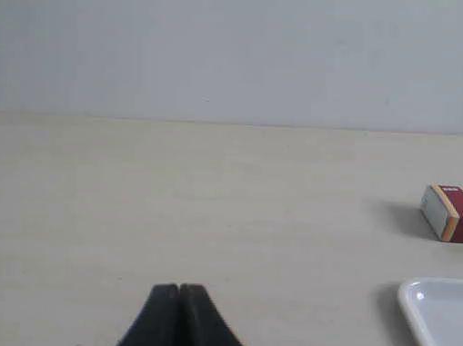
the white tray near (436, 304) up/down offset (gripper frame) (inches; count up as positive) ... -5.4
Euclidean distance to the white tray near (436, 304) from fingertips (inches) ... 12.7
